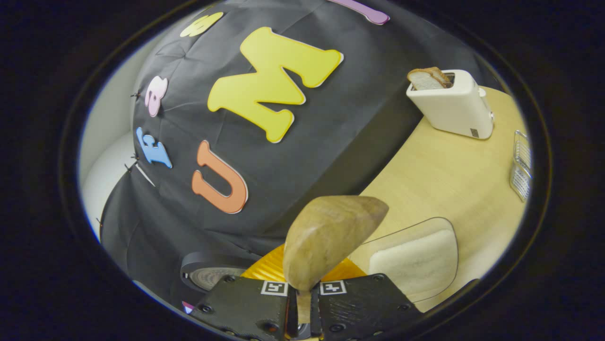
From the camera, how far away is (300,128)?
1.388 ft

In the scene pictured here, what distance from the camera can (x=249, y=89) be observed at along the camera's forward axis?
0.349m

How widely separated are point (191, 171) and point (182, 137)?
17.5 centimetres

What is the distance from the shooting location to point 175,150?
0.511 metres

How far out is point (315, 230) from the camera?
0.066 m

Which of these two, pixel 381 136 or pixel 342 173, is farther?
pixel 342 173

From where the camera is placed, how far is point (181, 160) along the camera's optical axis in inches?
21.19

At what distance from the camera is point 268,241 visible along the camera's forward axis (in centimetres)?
82.4

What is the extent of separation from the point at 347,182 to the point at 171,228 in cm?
91.6

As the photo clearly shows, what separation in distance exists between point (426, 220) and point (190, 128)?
0.825 metres

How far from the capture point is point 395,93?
31.6 cm

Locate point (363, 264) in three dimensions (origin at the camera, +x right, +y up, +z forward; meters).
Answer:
(0.186, -0.263, 0.369)

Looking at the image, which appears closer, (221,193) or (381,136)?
(381,136)

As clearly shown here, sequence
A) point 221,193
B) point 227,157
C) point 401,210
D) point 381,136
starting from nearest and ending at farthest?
1. point 401,210
2. point 381,136
3. point 227,157
4. point 221,193

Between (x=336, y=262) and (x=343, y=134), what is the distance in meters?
0.426

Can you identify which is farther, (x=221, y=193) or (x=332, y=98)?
(x=221, y=193)

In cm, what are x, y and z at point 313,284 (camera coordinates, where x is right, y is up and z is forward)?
(0.8, -6.5, 7.2)

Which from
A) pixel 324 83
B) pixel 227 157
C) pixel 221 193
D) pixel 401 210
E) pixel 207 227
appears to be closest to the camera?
pixel 324 83

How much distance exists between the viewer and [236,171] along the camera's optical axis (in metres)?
0.535

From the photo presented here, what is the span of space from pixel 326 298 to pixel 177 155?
76.4 cm

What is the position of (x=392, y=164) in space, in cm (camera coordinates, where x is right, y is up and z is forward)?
(33.6, 8.4, 49.2)

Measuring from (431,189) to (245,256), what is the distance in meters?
0.949

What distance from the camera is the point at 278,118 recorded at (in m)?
0.408
